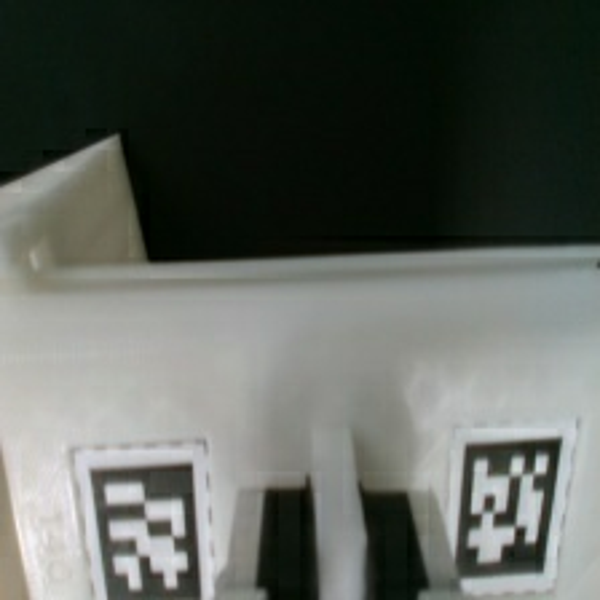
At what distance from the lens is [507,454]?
0.368 feet

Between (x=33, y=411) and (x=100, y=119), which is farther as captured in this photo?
(x=100, y=119)

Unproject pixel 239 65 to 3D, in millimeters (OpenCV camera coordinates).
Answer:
(-19, -37, 122)

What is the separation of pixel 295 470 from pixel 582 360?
7.5 centimetres

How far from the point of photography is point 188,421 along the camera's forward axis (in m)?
0.105

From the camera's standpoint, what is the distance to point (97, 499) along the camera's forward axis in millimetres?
108

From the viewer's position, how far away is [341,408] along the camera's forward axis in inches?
4.20

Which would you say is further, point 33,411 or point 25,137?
point 25,137

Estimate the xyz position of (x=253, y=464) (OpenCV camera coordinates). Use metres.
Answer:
(-0.013, 0.025, 0.109)

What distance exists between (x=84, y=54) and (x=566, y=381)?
13.9 centimetres

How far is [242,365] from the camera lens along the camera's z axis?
10.3 cm

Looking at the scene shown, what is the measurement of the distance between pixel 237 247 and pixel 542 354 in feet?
0.286

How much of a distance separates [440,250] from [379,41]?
0.043 meters

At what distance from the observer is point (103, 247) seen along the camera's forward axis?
0.118 m

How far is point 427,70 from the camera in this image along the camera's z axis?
4.95 inches

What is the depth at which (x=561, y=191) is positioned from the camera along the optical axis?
136 mm

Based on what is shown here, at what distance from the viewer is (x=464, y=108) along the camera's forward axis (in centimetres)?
12.9

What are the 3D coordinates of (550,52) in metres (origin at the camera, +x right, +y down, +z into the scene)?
(0.074, -0.041, 0.127)

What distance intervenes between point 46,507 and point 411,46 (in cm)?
12.1
